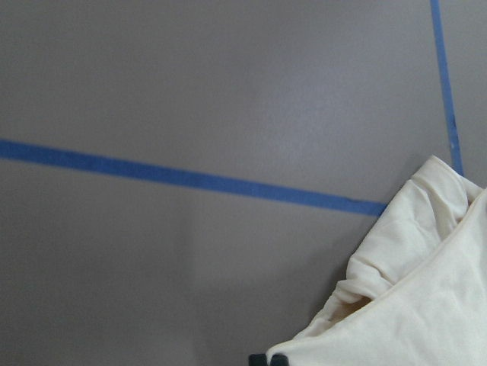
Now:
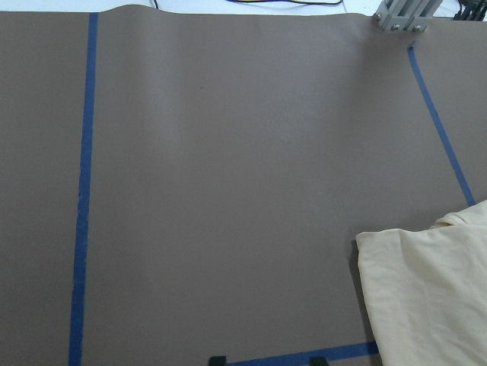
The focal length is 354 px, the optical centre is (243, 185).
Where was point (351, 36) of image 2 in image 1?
out of view
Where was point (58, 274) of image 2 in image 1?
out of view
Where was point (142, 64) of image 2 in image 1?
out of view
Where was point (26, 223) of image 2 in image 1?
out of view
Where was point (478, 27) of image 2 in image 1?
out of view
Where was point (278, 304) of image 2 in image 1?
[156, 106]
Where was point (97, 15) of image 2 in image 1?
out of view
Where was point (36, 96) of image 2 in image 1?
out of view
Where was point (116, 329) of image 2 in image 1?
out of view
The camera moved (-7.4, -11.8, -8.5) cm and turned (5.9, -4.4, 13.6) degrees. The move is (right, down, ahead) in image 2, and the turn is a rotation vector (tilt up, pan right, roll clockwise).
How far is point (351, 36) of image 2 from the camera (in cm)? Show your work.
Same point in image 1: out of view, so can't triangulate
Depth: about 46.8 cm
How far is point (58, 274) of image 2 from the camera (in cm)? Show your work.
Same point in image 1: out of view, so can't triangulate
Depth: about 29.8 cm
